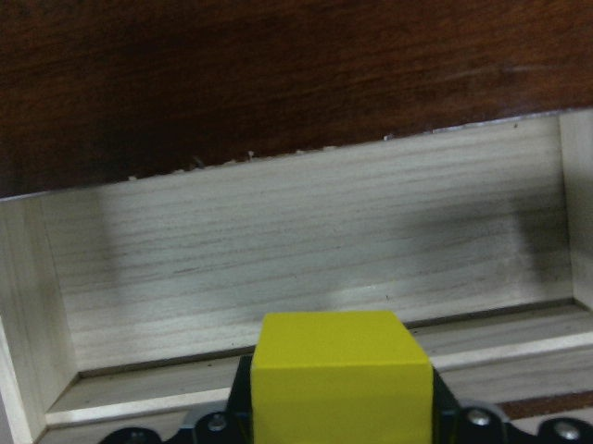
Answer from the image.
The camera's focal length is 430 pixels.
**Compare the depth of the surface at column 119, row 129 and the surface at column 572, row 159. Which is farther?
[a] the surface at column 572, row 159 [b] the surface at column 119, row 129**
a

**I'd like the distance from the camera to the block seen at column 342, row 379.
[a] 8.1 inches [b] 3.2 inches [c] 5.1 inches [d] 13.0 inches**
c

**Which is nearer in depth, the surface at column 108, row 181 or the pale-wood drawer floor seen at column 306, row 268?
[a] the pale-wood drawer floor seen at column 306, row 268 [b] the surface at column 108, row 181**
b

